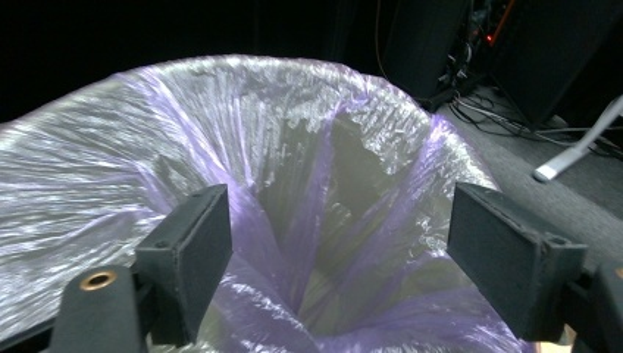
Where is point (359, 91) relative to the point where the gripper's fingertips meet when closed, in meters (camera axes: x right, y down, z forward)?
(0.020, -0.057, 0.078)

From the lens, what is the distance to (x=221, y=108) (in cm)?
19.3

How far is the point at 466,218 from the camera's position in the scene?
88 millimetres

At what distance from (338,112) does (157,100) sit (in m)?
0.104

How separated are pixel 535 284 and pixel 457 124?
5.894 ft

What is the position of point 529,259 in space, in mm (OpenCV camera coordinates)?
(46, 17, 66)

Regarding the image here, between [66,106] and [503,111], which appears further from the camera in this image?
[503,111]

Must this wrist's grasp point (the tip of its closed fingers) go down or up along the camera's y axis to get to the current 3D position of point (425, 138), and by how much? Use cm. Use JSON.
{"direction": "up", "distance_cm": 2.6}

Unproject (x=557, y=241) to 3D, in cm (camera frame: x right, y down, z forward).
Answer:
(4.9, 1.3, 6.3)

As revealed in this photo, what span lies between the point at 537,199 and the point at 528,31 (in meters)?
0.797

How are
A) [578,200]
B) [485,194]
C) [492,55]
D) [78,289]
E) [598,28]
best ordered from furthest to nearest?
[492,55] > [578,200] > [598,28] > [485,194] > [78,289]

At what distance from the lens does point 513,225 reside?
71 mm

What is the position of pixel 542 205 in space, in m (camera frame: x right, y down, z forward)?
(0.971, 0.120, 1.326)

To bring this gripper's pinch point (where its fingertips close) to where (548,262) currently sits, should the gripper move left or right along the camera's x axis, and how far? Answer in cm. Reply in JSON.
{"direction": "right", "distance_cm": 3.8}

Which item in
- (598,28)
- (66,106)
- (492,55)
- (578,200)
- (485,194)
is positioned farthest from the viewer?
(492,55)

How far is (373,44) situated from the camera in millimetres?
1511

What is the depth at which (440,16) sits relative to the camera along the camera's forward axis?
1.307 meters

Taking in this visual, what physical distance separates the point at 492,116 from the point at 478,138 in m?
0.242

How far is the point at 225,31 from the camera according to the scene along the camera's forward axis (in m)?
1.305

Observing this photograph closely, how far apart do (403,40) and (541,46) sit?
616mm

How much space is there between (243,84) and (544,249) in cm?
17.6

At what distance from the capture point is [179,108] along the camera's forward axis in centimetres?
18.4

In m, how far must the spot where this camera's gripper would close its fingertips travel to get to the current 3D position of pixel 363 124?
0.088

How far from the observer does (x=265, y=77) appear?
0.199m

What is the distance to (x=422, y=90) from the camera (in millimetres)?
1557

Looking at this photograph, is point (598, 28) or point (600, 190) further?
point (600, 190)

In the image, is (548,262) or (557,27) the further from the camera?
(557,27)
